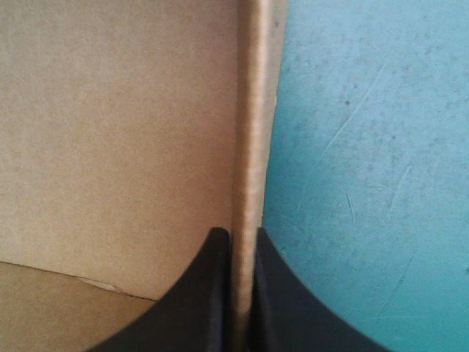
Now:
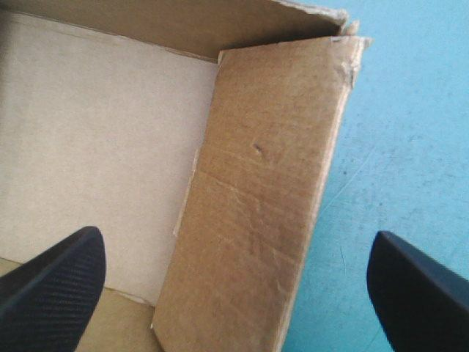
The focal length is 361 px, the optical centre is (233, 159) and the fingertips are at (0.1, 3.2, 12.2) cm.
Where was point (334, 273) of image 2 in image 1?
[341, 225]
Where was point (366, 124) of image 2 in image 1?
[371, 37]
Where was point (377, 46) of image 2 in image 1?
out of view
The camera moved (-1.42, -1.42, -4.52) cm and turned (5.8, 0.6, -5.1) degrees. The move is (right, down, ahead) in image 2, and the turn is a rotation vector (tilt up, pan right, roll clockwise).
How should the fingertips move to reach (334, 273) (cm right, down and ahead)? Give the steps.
Match in image 1: (341, 225)
Lens distortion: small
With the camera's turn undone = (341, 225) rotated by (-5.8, -0.6, 5.1) degrees = (332, 273)
Parallax in x = 332 − 334 = -2 px, too small to triangulate
Estimated depth ≈ 24.8 cm
Right of the camera = (x − centre x) × depth ÷ focal length = (334 − 233) × 24.8 ÷ 361 = 6.9 cm
Down from the camera = (y − centre y) × depth ÷ focal length = (273 − 159) × 24.8 ÷ 361 = 7.8 cm
Offset = (right, down, depth) − fingertips = (6.9, 7.8, 24.8) − (0.1, 3.2, 12.2) = (6.8, 4.6, 12.6) cm
Is that point where the fingertips would close? no
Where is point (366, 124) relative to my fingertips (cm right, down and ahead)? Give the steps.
Match in image 1: (371, 37)
Lens distortion: small
With the camera's turn undone = (371, 37) rotated by (-5.8, -0.6, 5.1) degrees = (371, 89)
Parallax in y = 89 − 124 = -35 px
Pixels from centre = 89 − 159 = -70 px
Depth = (focal length × move down − pixels from centre × move ahead) ÷ parallax = (361 × (-1.42) − (-70) × (-4.52)) ÷ (-35) = (-512.62 − 316.4) ÷ (-35) = -829.02 ÷ (-35) = 23.7 cm
Right of the camera = (x − centre x) × depth ÷ focal length = (366 − 233) × 23.7 ÷ 361 = 8.7 cm
Down from the camera = (y − centre y) × depth ÷ focal length = (124 − 159) × 23.7 ÷ 361 = -2.3 cm
Offset = (right, down, depth) − fingertips = (8.7, -2.3, 23.7) − (0.1, 3.2, 12.2) = (8.6, -5.5, 11.5) cm
Is that point where the fingertips would close? no
